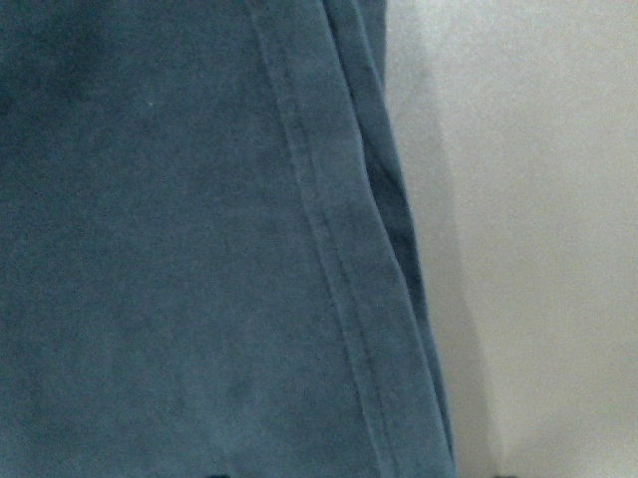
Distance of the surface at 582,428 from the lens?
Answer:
13.3 cm
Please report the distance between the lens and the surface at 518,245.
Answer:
13.3 cm
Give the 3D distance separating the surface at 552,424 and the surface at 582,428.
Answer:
0.9 cm
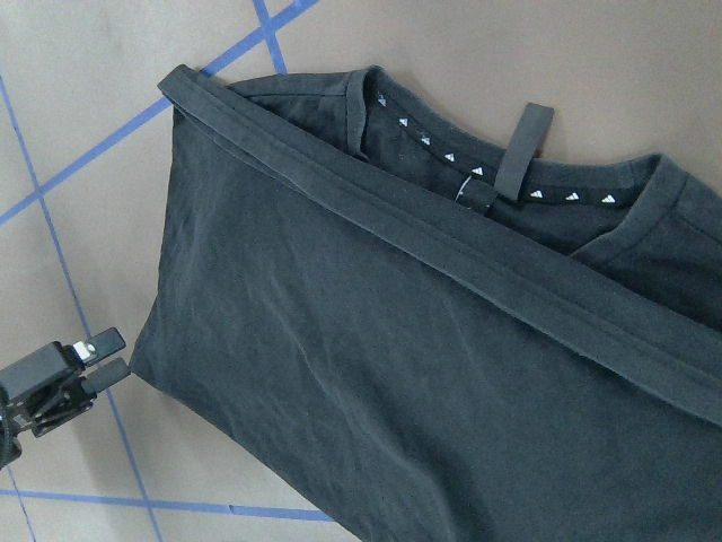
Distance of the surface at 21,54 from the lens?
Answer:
56.5 cm
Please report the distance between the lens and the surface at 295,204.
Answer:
40.0 cm
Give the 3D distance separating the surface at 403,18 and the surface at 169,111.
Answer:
23.4 cm
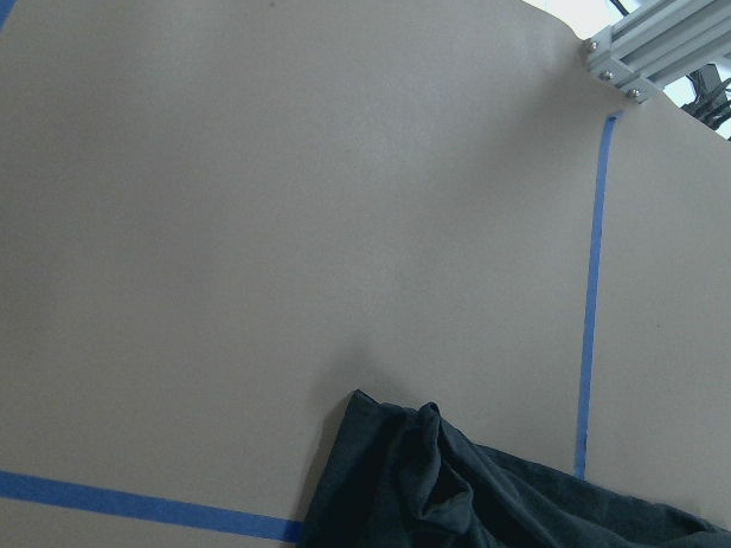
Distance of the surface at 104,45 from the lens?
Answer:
28.2 cm
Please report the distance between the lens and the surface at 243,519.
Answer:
26.7 cm
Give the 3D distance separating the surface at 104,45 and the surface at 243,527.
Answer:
25.2 cm
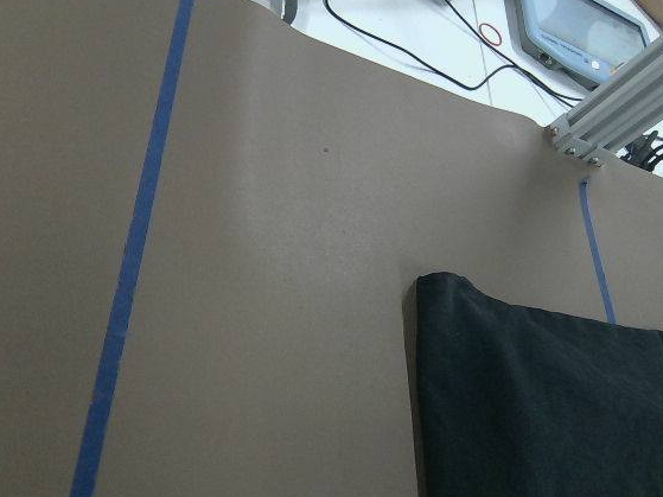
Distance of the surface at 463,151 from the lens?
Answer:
49.2 cm
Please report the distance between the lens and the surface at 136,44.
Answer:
38.7 cm
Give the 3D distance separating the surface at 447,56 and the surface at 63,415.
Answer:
65.1 cm
